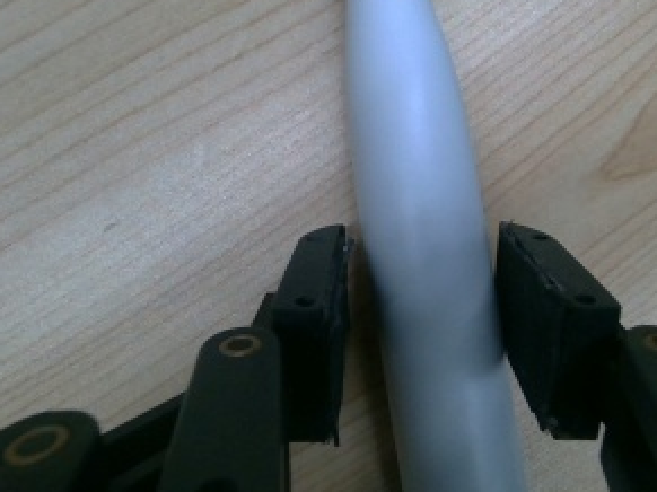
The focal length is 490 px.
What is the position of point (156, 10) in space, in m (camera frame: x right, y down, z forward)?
(-0.037, -0.052, 0.109)

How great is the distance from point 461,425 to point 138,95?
0.096 m

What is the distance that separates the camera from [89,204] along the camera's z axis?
0.111 meters

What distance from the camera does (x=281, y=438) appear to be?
2.13 inches

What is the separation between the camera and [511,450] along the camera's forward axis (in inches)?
3.22

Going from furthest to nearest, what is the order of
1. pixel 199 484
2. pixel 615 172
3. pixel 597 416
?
1. pixel 615 172
2. pixel 597 416
3. pixel 199 484

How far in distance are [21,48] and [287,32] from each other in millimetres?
57

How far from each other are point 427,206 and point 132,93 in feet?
0.228

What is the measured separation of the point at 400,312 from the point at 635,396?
0.142 ft

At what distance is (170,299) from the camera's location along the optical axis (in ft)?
0.367

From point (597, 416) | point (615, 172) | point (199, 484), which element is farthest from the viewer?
point (615, 172)

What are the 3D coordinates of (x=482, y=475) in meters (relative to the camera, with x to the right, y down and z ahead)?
(0.029, 0.043, 0.090)

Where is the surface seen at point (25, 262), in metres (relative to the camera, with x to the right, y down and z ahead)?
(-0.065, 0.004, 0.112)

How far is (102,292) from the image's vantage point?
0.112 metres

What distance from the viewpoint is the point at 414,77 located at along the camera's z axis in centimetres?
8.8

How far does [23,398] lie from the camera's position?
4.47 inches

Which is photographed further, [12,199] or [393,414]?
[12,199]

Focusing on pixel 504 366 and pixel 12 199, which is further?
pixel 12 199

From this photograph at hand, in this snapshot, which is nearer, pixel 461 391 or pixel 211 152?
pixel 461 391

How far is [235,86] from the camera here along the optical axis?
10.9 cm

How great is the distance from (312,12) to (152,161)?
0.048 m

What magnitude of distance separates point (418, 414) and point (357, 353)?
22 mm

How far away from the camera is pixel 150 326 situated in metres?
0.112
